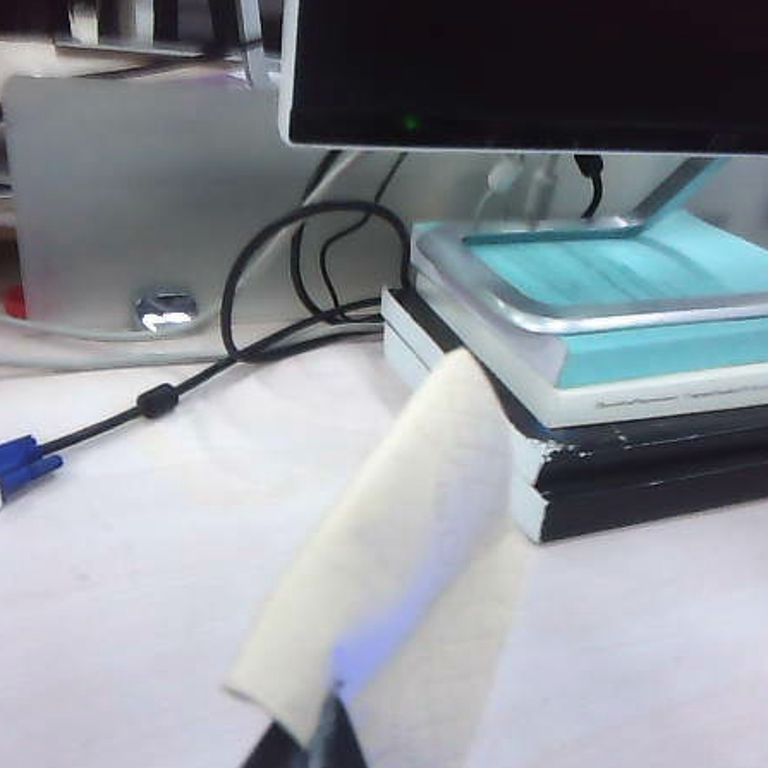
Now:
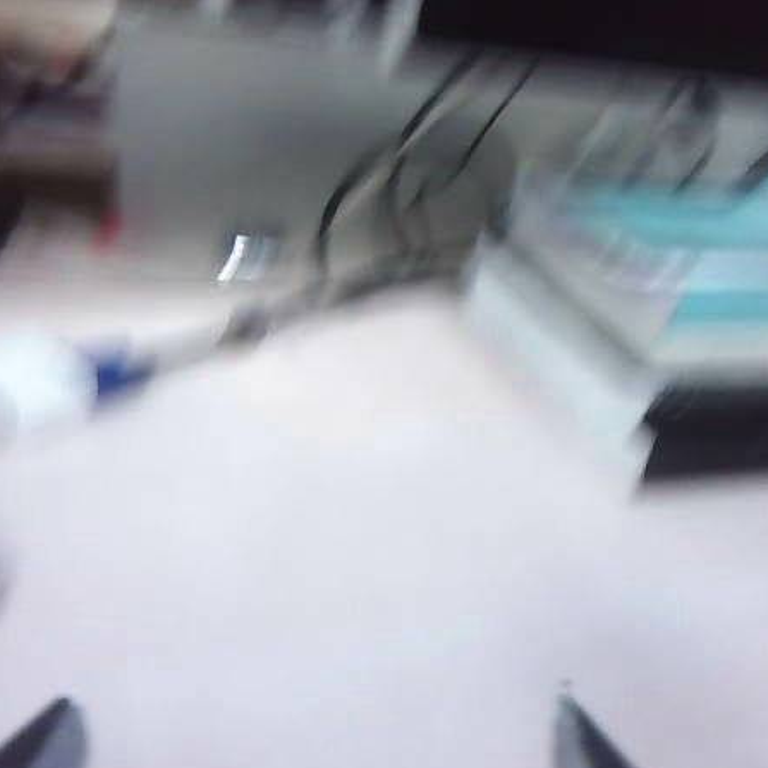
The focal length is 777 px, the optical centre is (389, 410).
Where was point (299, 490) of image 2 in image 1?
[209, 573]
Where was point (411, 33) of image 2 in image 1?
[286, 130]
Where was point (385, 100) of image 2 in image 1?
[285, 160]
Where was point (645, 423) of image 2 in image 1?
[542, 477]
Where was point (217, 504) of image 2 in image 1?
[126, 597]
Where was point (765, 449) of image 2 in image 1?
[659, 490]
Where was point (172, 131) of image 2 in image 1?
[72, 204]
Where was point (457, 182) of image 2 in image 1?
[363, 234]
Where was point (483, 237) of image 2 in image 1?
[391, 287]
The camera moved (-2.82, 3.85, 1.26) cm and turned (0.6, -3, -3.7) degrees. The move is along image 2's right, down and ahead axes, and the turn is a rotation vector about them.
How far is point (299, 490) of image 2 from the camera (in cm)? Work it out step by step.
In image 1: (209, 573)
Lens distortion: small
With the camera's turn undone = (209, 573) rotated by (-0.6, 3, 3.7) degrees = (241, 569)
Parallax in y = 569 - 490 = 79 px
Pixels from centre = 569 - 410 = 159 px
Depth = (focal length * move down - pixels from centre * move ahead) / parallax = (777 * 3.85 - 159 * 1.26) / 79 = (2991.45 - 200.34) / 79 = 2791.11 / 79 = 35.3 cm
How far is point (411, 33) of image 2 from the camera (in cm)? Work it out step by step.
In image 1: (286, 130)
Lens distortion: small
With the camera's turn undone = (286, 130) rotated by (-0.6, 3, 3.7) degrees = (345, 136)
Parallax in y = 136 - 33 = 103 px
Pixels from centre = 136 - 410 = -274 px
Depth = (focal length * move down - pixels from centre * move ahead) / parallax = (777 * 3.85 - (-274) * 1.26) / 103 = (2991.45 - (-345.24)) / 103 = 3336.69 / 103 = 32.4 cm
